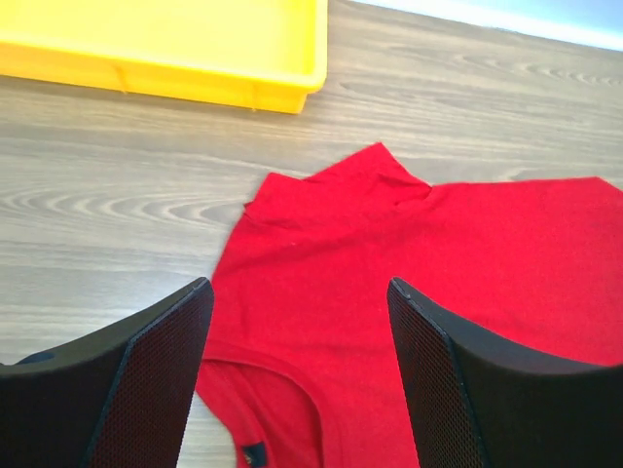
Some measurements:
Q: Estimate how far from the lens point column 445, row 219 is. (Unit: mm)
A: It's 386 millimetres away.
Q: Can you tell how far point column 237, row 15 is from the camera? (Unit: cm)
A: Roughly 43.6 centimetres.
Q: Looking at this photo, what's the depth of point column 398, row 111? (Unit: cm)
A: Its depth is about 43.0 centimetres.
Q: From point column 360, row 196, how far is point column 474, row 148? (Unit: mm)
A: Just about 158 millimetres.
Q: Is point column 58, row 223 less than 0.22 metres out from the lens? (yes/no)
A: no
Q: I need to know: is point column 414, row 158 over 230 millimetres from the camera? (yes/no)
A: yes
